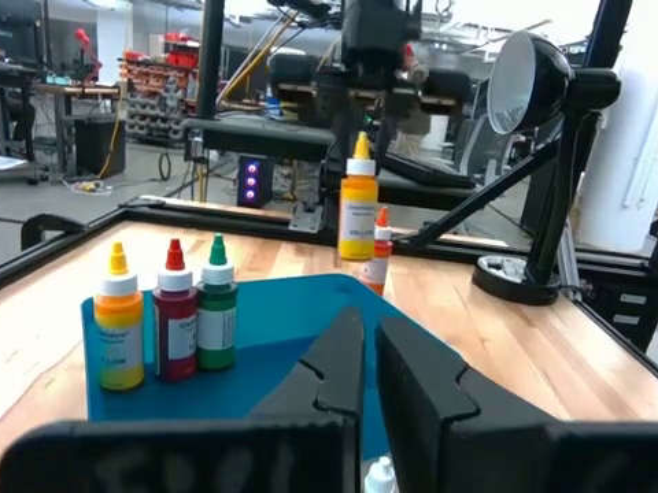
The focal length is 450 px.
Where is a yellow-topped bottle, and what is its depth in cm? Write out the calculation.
Position in the image: (359, 189)
Edge pixels: (355, 261), (362, 131)
Span in the image = √((362 − 355)² + (261 − 131)²) = 130 px
Actual span ≈ 12.1 cm
Distance from the camera = focal length × actual span ÷ span in the image = 450 × 12.1 ÷ 130 = 41.9 cm
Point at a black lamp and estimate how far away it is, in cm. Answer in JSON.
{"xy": [539, 89], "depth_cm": 59.2}
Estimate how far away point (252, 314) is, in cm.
44.7
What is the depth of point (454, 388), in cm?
6.7
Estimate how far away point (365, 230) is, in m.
0.413
